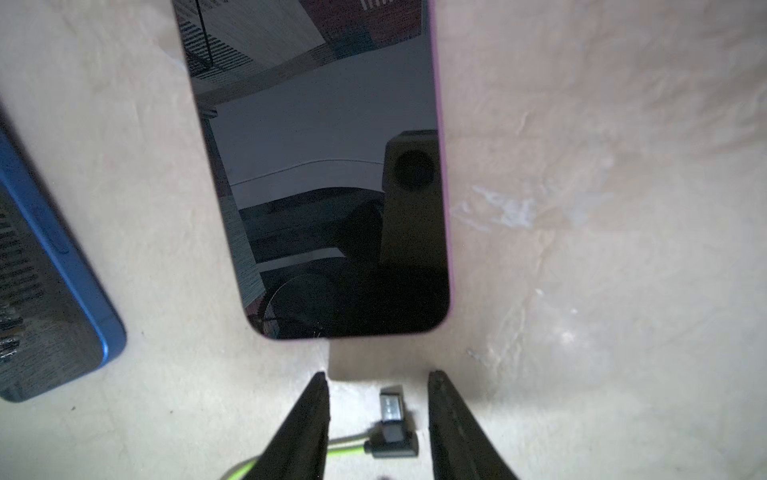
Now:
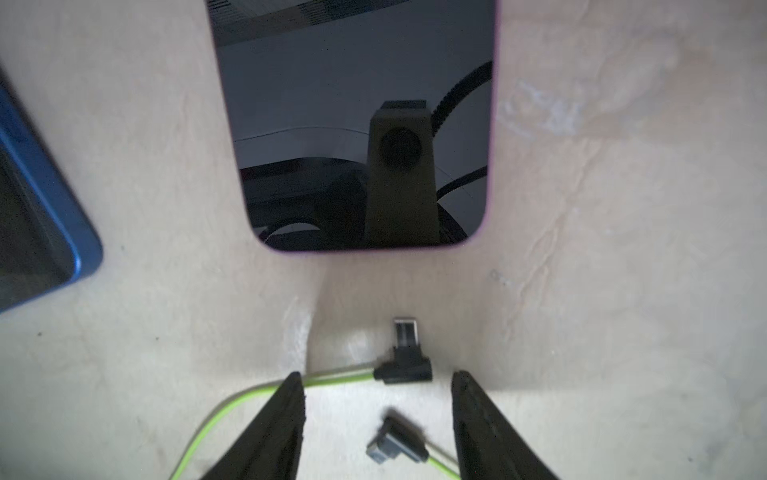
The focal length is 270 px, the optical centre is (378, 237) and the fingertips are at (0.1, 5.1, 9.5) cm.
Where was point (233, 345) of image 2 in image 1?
[237, 417]
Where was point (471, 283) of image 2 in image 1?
[449, 360]
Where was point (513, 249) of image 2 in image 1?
[485, 328]
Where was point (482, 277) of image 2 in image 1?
[458, 355]
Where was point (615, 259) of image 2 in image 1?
[583, 335]
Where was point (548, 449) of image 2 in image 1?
out of view
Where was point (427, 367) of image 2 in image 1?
[412, 442]
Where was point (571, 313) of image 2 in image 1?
[548, 386]
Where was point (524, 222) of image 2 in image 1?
[492, 304]
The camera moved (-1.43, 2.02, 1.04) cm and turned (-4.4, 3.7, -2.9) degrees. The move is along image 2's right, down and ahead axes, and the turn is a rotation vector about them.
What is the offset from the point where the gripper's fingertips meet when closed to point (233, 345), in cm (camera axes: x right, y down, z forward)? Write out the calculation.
In image 1: (237, 417)
Lens distortion: small, but non-square pixels can throw off triangulation
Depth ≈ 10.4 cm
Right of the camera ≈ -5.6 cm
Down from the camera ≈ 3.9 cm
From the fingertips = (right, down, depth) - fingertips = (-5.6, 3.9, 10.4) - (0.1, 5.1, 9.5) = (-5.7, -1.2, 0.9) cm
Is that point where the fingertips would close? no
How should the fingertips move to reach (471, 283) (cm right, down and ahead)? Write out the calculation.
In image 1: (449, 360)
Lens distortion: small, but non-square pixels can throw off triangulation
Depth ≈ 9.1 cm
Right of the camera = (x - centre x) · depth / focal length = (471 - 378) · 9.1 / 270 = 3.1 cm
Down from the camera = (y - centre y) · depth / focal length = (283 - 237) · 9.1 / 270 = 1.6 cm
From the fingertips = (right, down, depth) - fingertips = (3.1, 1.6, 9.1) - (0.1, 5.1, 9.5) = (3.0, -3.5, -0.4) cm
Is that point where the fingertips would close? no
